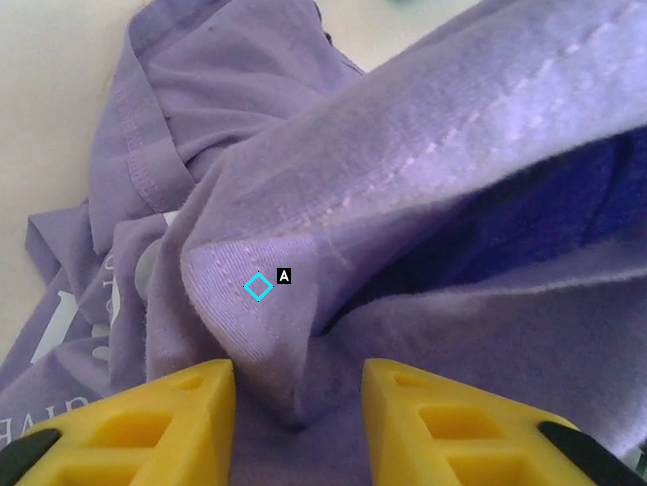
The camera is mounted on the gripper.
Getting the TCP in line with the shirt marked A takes 8 millimeters to the left and 23 millimeters up.
